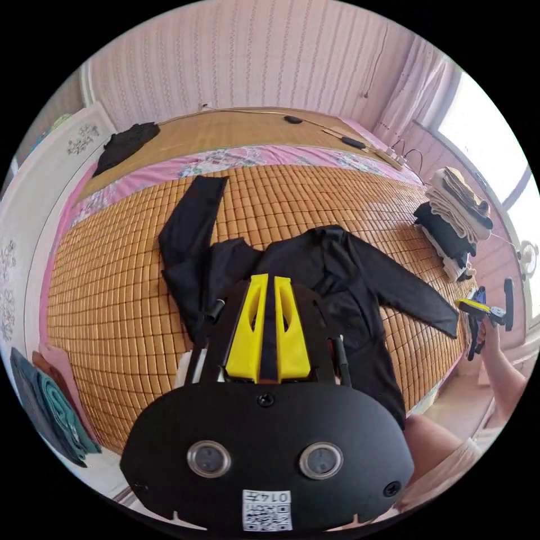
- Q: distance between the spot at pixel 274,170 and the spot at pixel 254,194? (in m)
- 0.156m
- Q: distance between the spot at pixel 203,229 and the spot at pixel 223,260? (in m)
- 0.105m
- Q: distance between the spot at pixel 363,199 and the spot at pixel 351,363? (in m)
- 0.537m
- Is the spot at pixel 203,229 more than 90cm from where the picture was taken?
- no
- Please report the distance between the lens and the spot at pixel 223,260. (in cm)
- 34.1cm
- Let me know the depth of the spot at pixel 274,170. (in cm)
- 49.4cm
